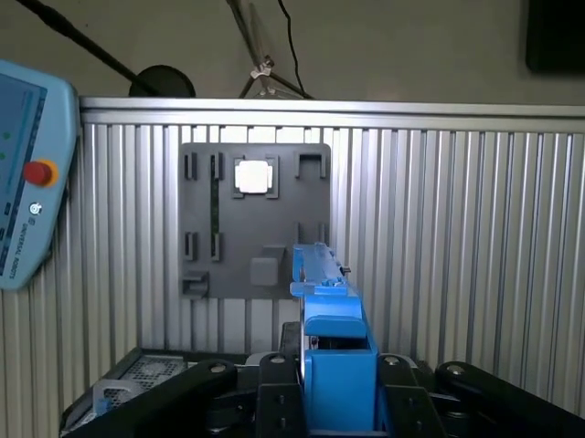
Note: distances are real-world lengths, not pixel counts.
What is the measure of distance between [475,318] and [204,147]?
1.460ft

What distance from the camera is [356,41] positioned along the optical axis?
1.269 m

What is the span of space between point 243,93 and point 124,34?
63.0 cm

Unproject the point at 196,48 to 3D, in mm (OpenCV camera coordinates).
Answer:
(-336, -619, 1268)

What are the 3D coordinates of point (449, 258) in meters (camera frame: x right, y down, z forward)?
(0.218, 0.048, 0.502)

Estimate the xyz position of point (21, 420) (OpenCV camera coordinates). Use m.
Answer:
(-0.405, 0.294, 0.537)

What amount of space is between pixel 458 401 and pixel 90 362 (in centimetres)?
55.8

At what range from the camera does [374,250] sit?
0.503 metres

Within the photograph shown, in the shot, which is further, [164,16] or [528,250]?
[164,16]

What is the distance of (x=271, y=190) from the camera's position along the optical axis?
48.6cm

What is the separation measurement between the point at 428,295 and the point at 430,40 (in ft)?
3.637

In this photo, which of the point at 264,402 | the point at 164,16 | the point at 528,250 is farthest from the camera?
the point at 164,16

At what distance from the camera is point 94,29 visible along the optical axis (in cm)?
127.0

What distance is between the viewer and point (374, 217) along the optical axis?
0.501 meters

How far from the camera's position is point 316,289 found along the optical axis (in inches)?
5.22

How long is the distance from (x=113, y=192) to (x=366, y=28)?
112.4 cm

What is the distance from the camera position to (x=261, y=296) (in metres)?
0.504

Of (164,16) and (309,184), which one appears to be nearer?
(309,184)

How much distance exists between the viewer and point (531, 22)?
1.247 m

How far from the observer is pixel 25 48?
4.209ft

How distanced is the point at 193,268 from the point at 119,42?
3.771 ft

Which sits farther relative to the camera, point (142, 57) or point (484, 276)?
point (142, 57)

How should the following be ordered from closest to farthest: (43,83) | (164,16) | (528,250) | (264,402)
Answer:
(264,402) < (43,83) < (528,250) < (164,16)
